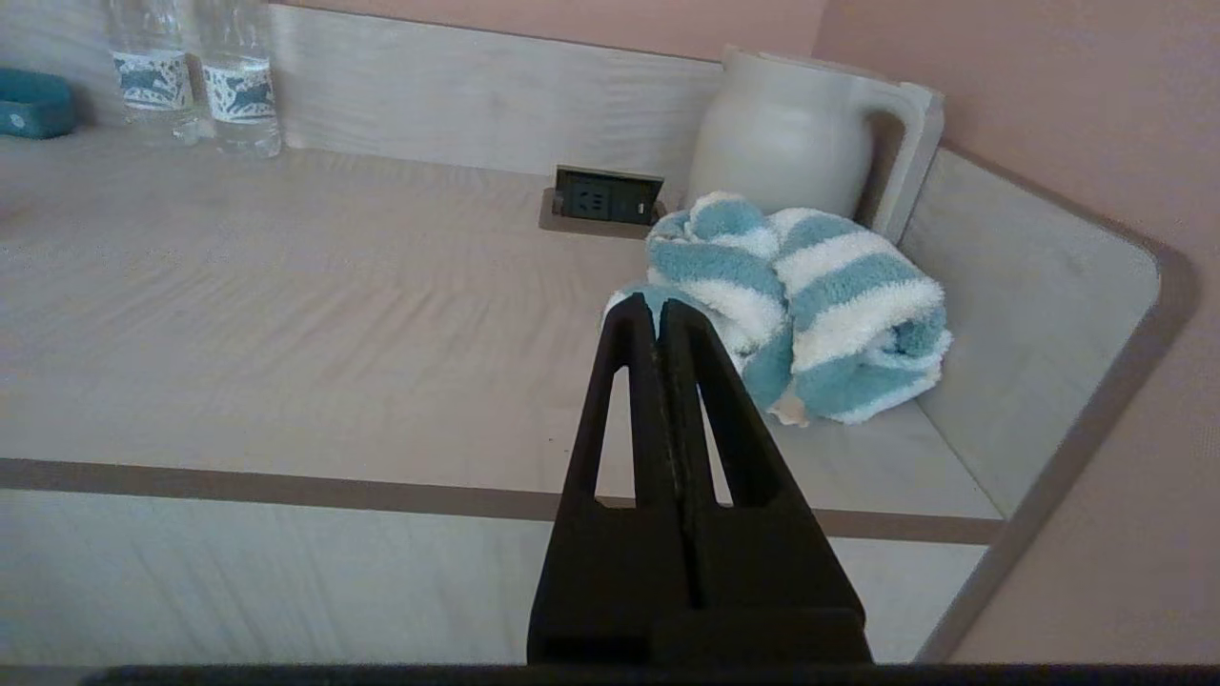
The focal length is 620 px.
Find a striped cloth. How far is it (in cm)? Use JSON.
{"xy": [810, 314], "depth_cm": 35.3}
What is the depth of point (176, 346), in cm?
38.7
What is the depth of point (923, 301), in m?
0.328
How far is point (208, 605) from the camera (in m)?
0.346
